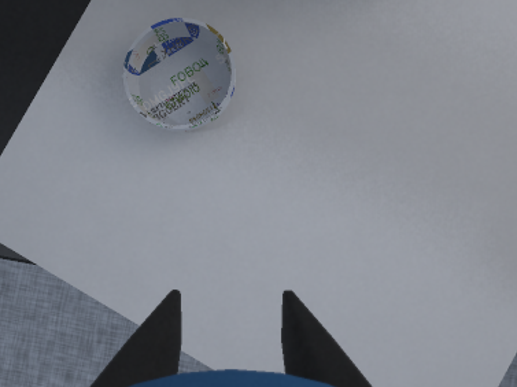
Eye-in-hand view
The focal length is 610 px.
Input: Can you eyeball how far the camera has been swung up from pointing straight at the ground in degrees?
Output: Approx. 6°.
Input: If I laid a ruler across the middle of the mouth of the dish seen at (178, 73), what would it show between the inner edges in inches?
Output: Approx. 2.4 inches.
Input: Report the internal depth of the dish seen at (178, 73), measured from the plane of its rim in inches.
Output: Approx. 0.7 inches.
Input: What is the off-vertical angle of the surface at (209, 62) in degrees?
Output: Approx. 90°.
